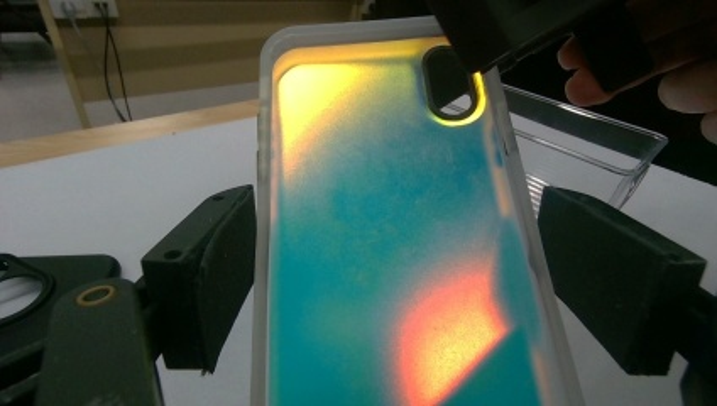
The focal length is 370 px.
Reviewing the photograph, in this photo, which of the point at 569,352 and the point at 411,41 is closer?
the point at 569,352

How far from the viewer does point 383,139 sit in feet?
0.317

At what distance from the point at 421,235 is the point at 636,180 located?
24.9 cm

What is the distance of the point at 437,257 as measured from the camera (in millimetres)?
85

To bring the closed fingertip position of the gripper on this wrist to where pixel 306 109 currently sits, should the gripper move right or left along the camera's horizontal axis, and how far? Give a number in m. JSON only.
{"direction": "left", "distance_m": 0.024}

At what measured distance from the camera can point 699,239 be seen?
0.966ft

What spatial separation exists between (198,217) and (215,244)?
0.012 metres

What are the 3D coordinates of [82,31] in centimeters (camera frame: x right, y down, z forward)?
(-96.7, -60.1, 127.2)

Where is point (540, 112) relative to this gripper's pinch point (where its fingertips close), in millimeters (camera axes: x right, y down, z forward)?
(158, -86, 226)

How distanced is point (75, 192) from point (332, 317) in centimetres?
28.6

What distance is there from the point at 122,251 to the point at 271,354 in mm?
200

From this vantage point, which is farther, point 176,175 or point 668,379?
point 176,175

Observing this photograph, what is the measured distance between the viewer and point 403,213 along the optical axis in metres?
0.089

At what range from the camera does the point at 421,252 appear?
0.282 ft

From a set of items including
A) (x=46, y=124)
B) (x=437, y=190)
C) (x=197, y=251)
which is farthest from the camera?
(x=46, y=124)

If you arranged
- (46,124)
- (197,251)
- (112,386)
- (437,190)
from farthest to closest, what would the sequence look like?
(46,124), (437,190), (197,251), (112,386)

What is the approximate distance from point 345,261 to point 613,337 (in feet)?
0.194

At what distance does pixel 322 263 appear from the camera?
86 millimetres

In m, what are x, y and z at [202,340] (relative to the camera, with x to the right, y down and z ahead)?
(-0.030, 0.026, 0.070)

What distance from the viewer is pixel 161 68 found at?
147.6 centimetres

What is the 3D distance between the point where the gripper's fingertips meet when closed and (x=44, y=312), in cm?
18.4

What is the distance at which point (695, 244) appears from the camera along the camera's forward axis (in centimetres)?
28.8

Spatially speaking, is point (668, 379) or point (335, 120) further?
point (668, 379)

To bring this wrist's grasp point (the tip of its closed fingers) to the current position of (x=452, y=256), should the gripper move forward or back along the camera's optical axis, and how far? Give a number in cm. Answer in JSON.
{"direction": "back", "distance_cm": 2.6}

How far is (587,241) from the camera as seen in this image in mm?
82

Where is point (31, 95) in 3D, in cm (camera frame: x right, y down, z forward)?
(-137.9, -45.4, 153.5)
